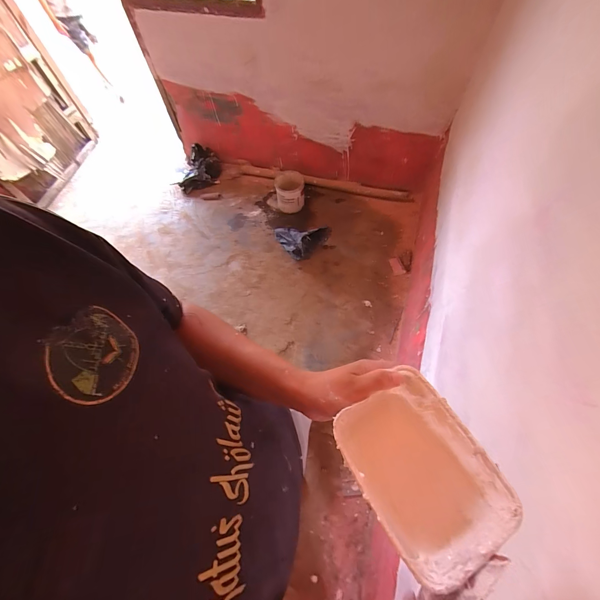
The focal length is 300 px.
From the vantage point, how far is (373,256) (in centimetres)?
184.4

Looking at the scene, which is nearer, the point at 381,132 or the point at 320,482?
the point at 320,482

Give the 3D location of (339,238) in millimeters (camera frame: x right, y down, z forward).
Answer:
(256, -396, 1932)

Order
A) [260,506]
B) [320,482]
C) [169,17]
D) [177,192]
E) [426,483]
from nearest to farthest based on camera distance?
1. [260,506]
2. [426,483]
3. [320,482]
4. [169,17]
5. [177,192]

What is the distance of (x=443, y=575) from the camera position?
269 mm

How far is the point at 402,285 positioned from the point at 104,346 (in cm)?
169.1

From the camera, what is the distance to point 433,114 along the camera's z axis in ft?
5.340

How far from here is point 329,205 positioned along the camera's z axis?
6.689 feet

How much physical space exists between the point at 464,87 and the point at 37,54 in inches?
97.86

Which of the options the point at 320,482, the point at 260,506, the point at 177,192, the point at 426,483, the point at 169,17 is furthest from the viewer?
the point at 177,192

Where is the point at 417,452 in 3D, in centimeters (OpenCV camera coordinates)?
(13.9, 18.0, 35.4)

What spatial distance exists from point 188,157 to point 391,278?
166.5 centimetres

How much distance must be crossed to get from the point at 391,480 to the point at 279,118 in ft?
7.512

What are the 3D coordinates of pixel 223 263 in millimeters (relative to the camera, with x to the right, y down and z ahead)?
(-474, -229, 1858)

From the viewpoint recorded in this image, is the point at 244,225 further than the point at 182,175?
No

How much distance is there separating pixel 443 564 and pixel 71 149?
9.671 feet

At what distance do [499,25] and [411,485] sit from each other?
69.23 inches

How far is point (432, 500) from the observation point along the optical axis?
32.5 cm

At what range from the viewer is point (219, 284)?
5.925 feet

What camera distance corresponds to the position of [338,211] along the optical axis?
2028mm

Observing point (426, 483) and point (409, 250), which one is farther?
point (409, 250)

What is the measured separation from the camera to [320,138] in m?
1.878

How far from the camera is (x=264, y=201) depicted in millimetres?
2044
